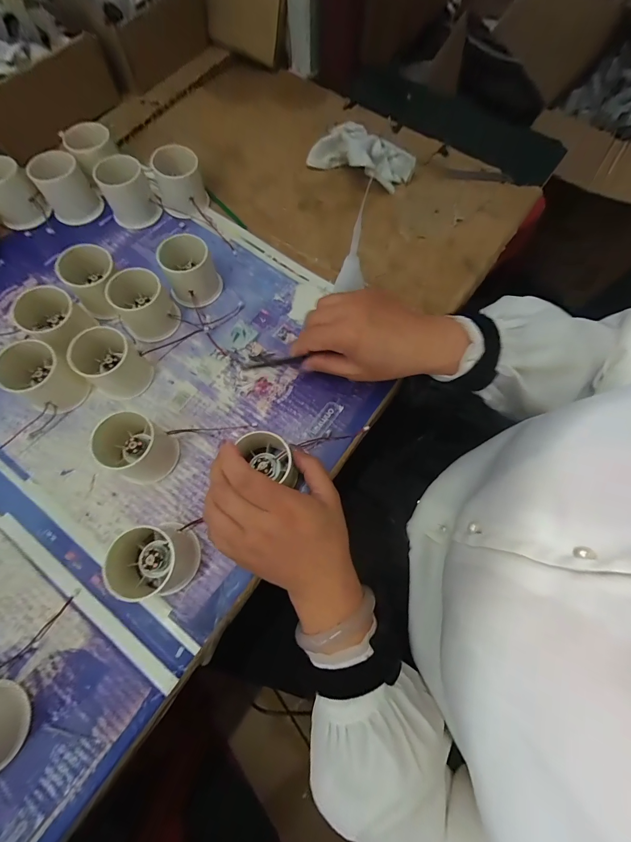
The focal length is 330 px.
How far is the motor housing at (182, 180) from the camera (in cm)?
38.6
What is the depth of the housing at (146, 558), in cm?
26.2
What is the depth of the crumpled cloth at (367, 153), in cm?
42.4
